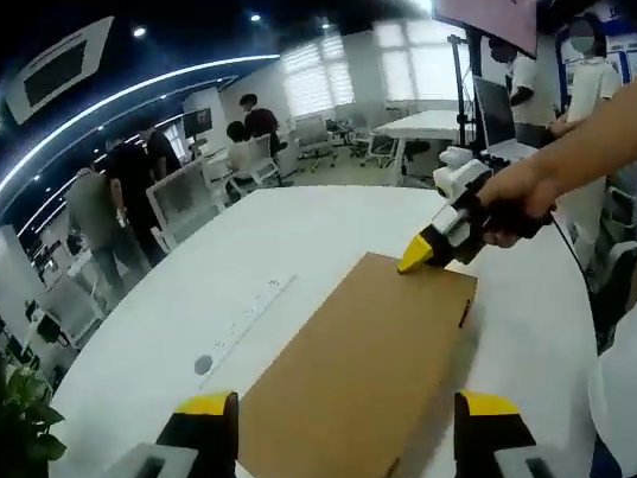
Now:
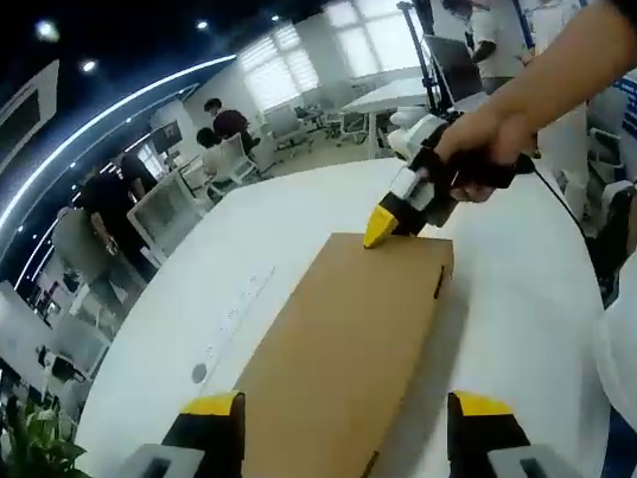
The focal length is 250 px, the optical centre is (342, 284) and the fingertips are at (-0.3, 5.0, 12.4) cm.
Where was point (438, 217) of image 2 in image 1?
[466, 255]
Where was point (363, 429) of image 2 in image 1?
[382, 439]
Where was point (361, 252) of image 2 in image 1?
[394, 275]
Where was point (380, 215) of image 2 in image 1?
[418, 244]
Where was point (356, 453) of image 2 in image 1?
[376, 460]
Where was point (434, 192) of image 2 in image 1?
[470, 232]
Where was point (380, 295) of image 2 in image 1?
[412, 318]
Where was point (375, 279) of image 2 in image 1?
[404, 303]
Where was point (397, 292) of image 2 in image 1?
[428, 317]
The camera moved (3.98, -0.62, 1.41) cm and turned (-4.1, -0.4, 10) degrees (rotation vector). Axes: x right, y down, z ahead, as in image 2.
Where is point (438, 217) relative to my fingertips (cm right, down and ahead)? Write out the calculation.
In image 1: (466, 255)
Lens distortion: too large to triangulate
Depth ≈ 27.2 cm
Right of the camera ≈ 11.3 cm
Down from the camera ≈ -7.9 cm
From the fingertips = (right, down, depth) − fingertips = (11.3, -7.9, 27.2) − (-0.3, 5.0, 12.4) = (11.6, -12.9, 14.8) cm
Between the fingers? no
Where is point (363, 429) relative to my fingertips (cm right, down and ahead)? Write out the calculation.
In image 1: (382, 439)
Lens distortion: too large to triangulate
Depth ≈ 15.7 cm
Right of the camera ≈ 1.5 cm
Down from the camera ≈ 10.4 cm
From the fingertips = (right, down, depth) − fingertips = (1.5, 10.4, 15.7) − (-0.3, 5.0, 12.4) = (1.8, 5.4, 3.3) cm
Between the fingers? no
